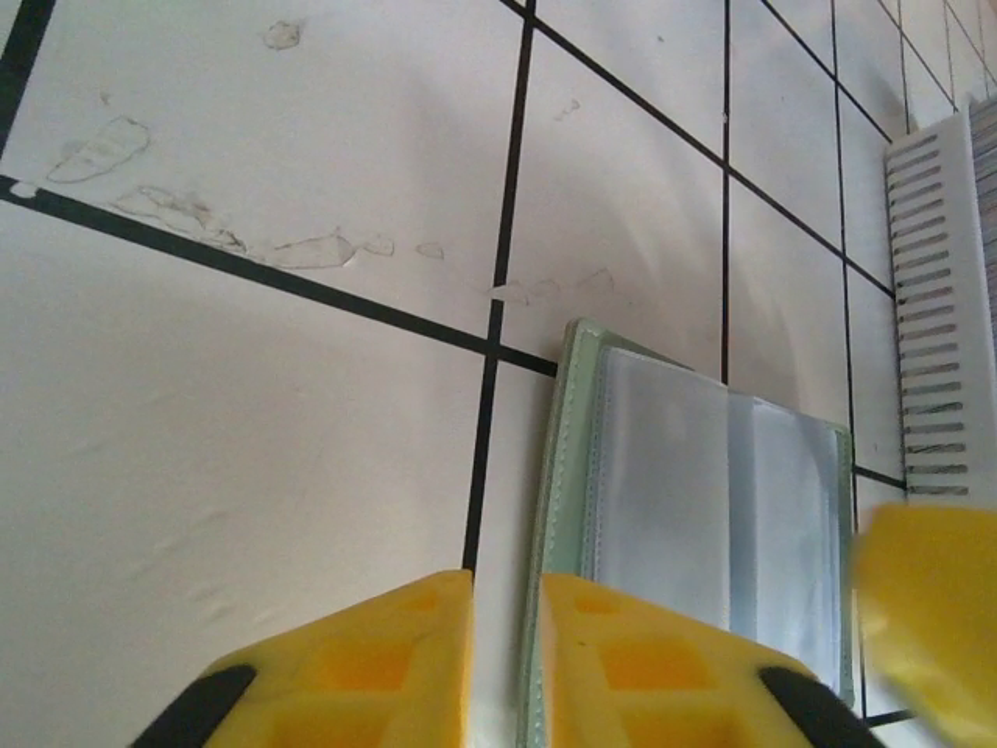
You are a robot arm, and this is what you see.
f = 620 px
In this picture, the card holder at pixel (701, 499) is positioned, with respect to the white slotted tray at pixel (935, 296), to the left.
the white slotted tray at pixel (935, 296) is the destination; in depth from the camera, the card holder at pixel (701, 499) goes farther
